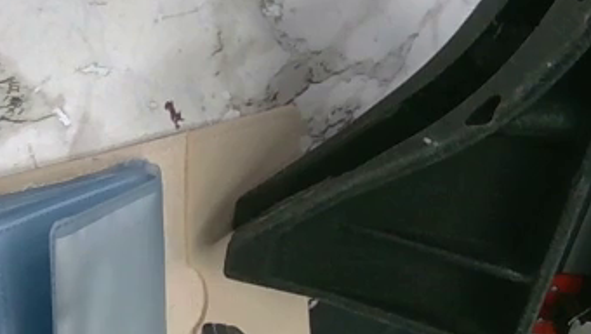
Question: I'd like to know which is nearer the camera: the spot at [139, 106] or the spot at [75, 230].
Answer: spot at [75, 230]

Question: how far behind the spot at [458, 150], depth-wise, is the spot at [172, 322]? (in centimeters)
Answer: 3.1

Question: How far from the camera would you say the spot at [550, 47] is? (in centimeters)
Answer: 18.3

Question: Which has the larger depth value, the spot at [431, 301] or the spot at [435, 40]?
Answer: spot at [435, 40]

